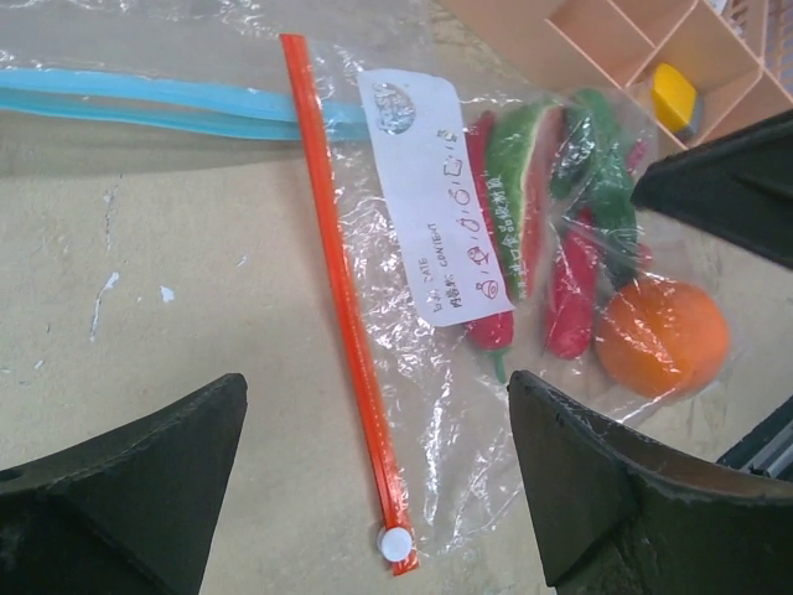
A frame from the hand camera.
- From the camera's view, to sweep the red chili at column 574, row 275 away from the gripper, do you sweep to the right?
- Yes.
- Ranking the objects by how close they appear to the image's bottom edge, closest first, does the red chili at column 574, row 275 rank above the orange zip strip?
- Yes.
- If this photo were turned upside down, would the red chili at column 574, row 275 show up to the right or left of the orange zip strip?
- Left.
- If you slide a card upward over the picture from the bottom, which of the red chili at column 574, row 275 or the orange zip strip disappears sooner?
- The red chili.
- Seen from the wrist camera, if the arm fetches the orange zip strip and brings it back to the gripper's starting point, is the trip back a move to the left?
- No.
